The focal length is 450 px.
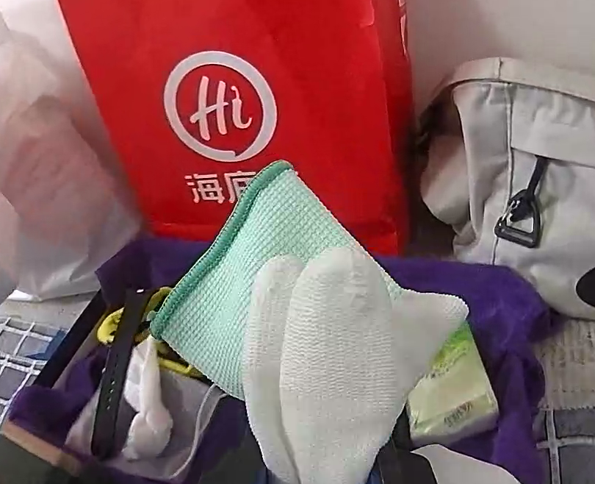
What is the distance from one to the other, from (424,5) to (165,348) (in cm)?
33.4

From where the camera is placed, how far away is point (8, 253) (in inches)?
6.99

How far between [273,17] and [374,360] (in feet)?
0.742

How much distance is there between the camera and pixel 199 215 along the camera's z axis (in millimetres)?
370

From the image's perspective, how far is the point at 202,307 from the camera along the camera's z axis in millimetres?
135

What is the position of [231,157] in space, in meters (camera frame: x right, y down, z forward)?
(-0.048, -0.062, 0.322)

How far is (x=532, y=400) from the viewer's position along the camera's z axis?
0.224m

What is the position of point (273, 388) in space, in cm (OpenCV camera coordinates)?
(-0.5, 3.1, 9.2)

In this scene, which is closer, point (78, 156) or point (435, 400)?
point (435, 400)

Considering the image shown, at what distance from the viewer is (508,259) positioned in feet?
0.949

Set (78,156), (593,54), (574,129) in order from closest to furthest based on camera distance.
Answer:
(574,129), (593,54), (78,156)

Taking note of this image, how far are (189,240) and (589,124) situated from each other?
324mm

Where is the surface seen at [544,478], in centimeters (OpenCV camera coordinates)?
(14.3, 13.2, 20.6)

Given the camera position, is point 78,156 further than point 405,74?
Yes

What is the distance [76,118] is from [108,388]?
1.015 ft

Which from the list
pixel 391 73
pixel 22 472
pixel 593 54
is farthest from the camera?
pixel 593 54

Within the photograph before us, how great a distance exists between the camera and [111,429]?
0.271 metres

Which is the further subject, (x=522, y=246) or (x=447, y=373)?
(x=522, y=246)

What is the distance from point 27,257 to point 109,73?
18.1 cm

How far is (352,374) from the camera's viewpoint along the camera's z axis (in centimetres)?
9.4

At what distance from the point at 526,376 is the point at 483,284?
0.252 ft

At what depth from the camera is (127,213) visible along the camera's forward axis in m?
0.411

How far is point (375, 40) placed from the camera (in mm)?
245
